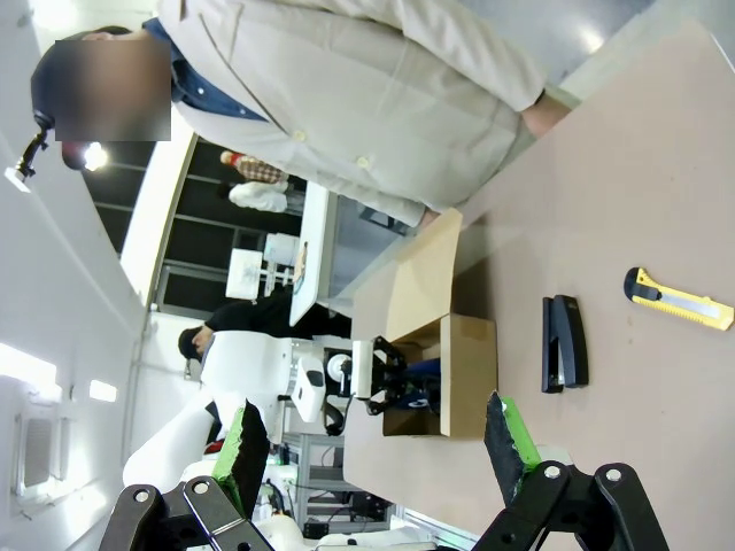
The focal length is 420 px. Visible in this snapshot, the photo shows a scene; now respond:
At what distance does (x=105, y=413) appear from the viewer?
3704 mm

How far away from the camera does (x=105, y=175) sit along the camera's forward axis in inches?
207.95

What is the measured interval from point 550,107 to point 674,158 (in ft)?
0.92

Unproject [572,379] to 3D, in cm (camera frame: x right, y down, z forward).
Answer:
(23.6, 10.9, 43.7)

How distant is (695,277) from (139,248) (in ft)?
21.17

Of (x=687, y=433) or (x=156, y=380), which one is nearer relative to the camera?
(x=687, y=433)

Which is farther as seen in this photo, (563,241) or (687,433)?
(563,241)

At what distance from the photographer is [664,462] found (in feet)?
1.04

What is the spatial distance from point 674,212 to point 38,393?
322.1 centimetres

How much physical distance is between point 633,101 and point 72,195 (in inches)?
128.32

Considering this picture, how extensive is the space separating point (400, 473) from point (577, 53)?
1752 millimetres

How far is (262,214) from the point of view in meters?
6.62

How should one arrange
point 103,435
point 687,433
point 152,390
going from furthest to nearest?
point 152,390 → point 103,435 → point 687,433

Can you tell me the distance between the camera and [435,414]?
0.75 meters

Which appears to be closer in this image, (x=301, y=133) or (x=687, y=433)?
(x=687, y=433)

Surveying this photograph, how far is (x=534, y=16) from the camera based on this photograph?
1742mm

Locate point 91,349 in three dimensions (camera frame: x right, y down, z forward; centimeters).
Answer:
(-255.1, 59.6, 327.0)

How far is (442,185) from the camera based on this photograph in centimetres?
76.4

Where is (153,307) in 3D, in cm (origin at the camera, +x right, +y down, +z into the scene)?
(-309.4, 31.8, 554.2)

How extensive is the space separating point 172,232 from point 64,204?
12.528 feet

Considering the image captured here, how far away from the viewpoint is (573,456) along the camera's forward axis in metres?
0.43

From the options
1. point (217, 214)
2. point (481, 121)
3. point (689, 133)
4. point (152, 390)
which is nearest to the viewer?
point (689, 133)

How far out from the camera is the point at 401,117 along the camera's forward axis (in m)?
0.65
